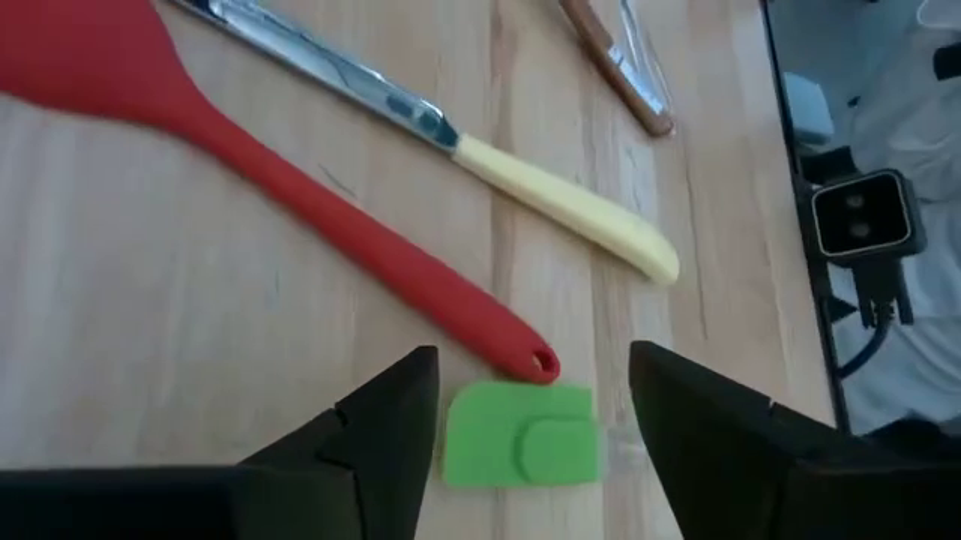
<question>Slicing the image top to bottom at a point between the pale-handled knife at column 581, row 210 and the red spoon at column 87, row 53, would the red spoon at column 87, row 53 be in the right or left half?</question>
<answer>left</answer>
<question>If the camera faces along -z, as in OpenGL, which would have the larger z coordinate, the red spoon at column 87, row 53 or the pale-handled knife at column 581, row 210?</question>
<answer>the red spoon</answer>
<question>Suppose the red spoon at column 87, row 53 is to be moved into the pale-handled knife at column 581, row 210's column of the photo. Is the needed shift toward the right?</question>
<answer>yes</answer>
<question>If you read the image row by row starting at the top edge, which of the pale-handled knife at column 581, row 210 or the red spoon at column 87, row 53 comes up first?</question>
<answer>the red spoon</answer>
